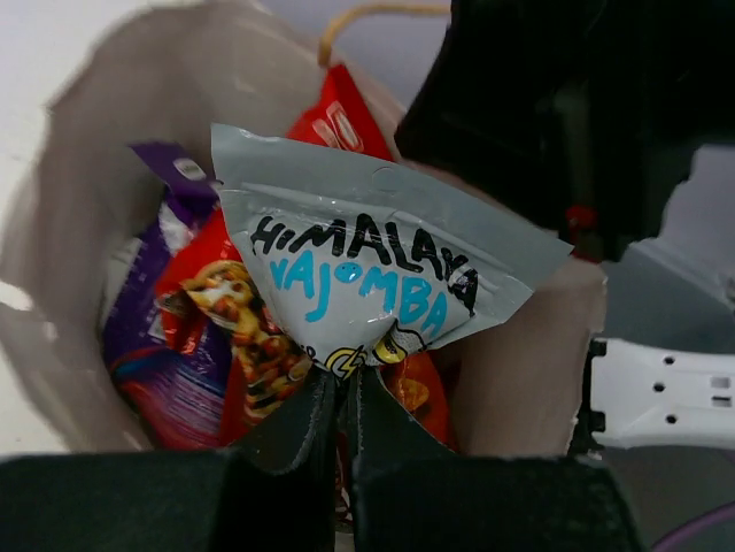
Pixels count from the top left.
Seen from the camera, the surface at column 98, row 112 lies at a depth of 16.0 centimetres.
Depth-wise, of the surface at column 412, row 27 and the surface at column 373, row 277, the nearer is the surface at column 373, row 277.
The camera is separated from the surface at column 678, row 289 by 53.9 centimetres.
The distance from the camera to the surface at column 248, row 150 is 11.0 centimetres.
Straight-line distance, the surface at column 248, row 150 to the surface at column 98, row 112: 9.0 centimetres.
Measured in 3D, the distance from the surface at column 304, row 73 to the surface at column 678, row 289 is 54.3 centimetres.
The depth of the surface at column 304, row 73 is 18.0 centimetres.
